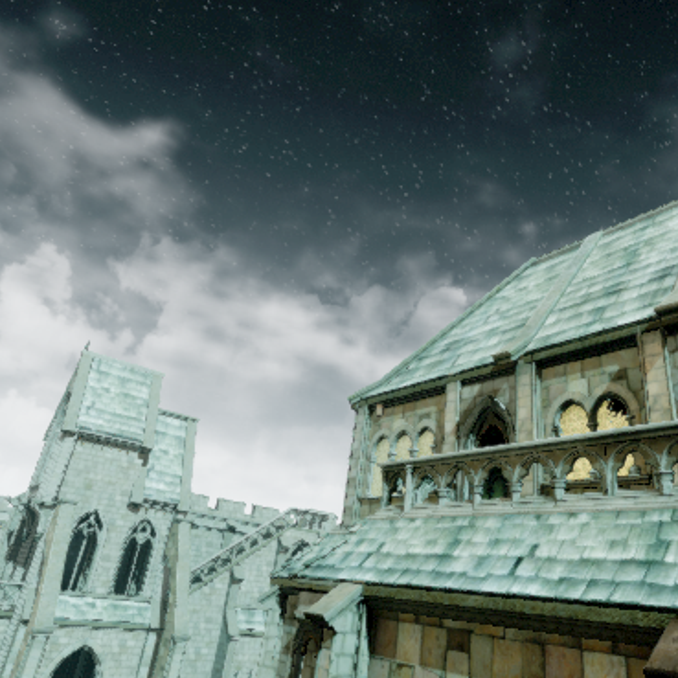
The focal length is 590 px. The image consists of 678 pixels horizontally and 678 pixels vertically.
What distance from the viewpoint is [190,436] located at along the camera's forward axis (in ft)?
145

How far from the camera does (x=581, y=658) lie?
8304 mm

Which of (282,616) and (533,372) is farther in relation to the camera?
(282,616)

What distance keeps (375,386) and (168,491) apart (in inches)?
986

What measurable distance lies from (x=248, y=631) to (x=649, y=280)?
36.7m

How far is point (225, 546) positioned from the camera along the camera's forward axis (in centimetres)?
4537

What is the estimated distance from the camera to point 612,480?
9.61 m

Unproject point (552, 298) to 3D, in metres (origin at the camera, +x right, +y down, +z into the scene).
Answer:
(6.24, -1.21, 16.52)

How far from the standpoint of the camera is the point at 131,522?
3940cm

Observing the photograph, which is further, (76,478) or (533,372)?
(76,478)

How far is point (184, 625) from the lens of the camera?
35.4 meters

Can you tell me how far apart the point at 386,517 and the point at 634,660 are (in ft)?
21.6

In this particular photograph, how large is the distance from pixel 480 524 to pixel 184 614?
96.2 ft

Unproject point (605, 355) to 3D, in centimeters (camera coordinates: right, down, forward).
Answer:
(611, 35, 1300)

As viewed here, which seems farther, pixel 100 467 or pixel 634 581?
pixel 100 467

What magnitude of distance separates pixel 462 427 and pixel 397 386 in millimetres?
3468

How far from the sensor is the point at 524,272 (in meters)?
21.2

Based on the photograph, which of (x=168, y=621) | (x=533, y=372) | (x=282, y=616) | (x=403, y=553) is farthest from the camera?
(x=168, y=621)

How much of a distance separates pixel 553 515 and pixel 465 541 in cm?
184

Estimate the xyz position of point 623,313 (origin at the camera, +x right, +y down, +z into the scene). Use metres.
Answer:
(6.66, -0.62, 13.11)

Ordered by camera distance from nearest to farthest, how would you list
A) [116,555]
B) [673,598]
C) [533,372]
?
1. [673,598]
2. [533,372]
3. [116,555]

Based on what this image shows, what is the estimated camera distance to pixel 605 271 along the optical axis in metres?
16.1

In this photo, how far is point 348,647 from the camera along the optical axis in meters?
11.7
